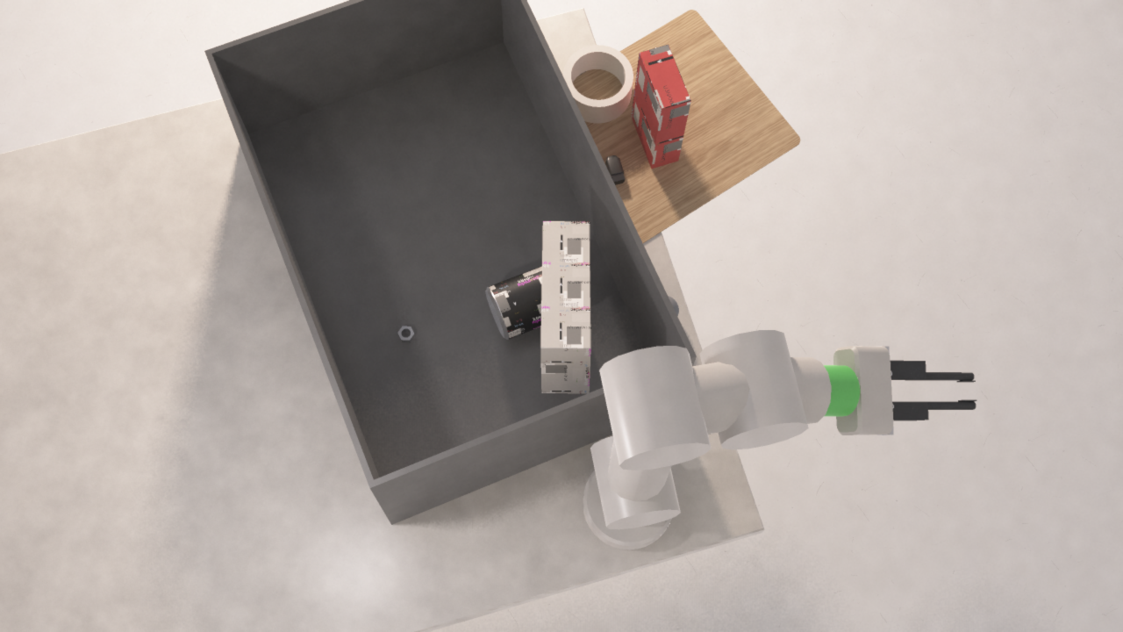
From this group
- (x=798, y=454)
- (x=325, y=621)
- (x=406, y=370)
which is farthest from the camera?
(x=798, y=454)

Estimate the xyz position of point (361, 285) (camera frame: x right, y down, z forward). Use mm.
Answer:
(-270, -41, 1787)

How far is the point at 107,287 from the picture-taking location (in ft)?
5.859

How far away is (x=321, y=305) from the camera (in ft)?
5.832

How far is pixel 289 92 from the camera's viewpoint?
1807 millimetres

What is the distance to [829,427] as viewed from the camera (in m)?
2.403

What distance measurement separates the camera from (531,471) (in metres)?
1.708

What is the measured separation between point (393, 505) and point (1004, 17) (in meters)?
1.765

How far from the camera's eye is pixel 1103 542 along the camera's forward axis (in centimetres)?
233.9

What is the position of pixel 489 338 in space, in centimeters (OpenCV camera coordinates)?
(-9.6, 3.0, 176.4)

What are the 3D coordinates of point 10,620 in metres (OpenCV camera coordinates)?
(-0.680, 0.375, 1.639)

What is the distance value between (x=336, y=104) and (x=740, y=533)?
0.815 m

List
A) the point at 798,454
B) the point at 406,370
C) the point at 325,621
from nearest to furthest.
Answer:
the point at 325,621 → the point at 406,370 → the point at 798,454

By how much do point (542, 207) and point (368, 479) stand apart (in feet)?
1.698

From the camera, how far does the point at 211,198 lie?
6.007 ft

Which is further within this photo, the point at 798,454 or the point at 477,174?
the point at 798,454

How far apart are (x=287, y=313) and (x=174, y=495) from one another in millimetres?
277

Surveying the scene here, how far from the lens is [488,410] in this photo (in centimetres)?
173.1

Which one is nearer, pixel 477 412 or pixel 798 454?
pixel 477 412

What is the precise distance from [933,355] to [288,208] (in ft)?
4.107

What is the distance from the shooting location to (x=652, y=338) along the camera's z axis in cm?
169.7

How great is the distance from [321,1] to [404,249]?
107.4cm
